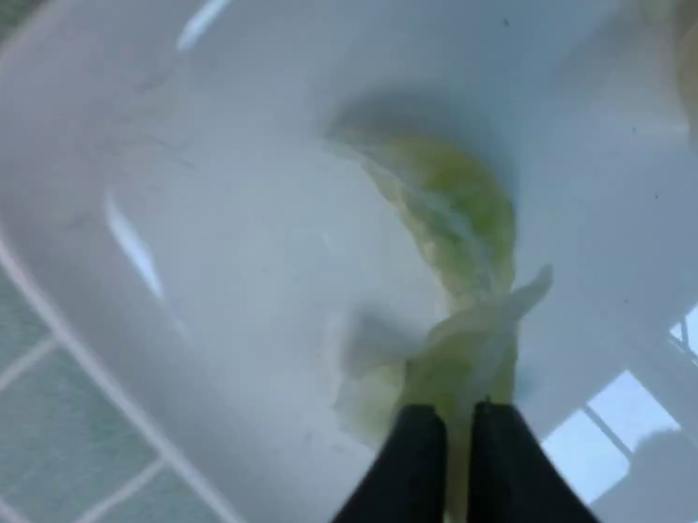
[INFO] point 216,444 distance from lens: 20.2 cm
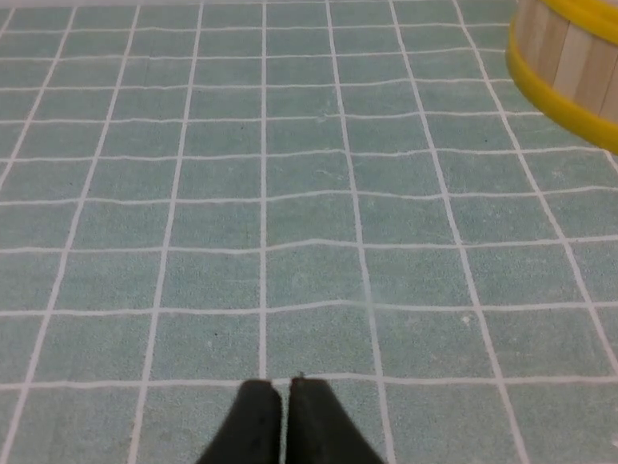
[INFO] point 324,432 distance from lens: 9.4 cm
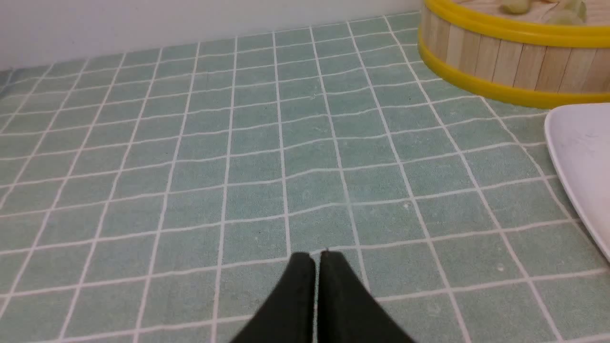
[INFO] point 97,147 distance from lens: 40.3 cm
